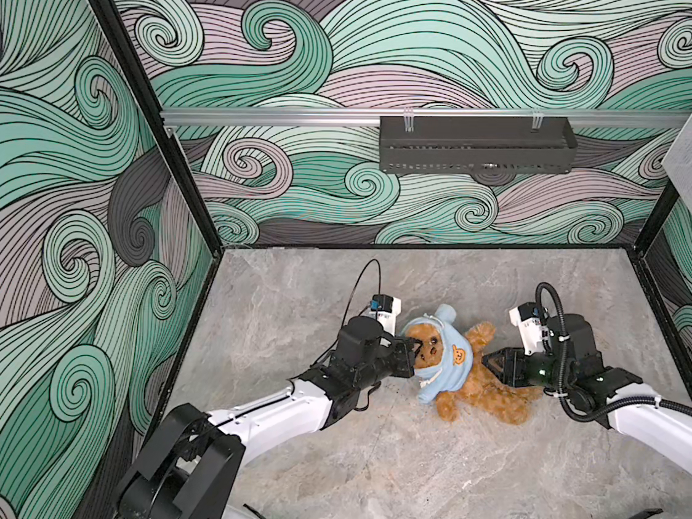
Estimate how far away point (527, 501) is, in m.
0.819
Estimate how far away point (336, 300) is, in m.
1.119
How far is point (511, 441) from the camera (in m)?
0.887
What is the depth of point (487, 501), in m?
0.817
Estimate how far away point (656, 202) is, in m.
1.157
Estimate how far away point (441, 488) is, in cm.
83.1
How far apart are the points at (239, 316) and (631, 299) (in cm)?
97.3
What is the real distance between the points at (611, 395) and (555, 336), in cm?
11.9
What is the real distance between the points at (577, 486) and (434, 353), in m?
0.364
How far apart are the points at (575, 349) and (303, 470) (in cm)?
55.2
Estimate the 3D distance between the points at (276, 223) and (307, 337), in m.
0.348
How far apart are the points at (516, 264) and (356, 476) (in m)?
0.672
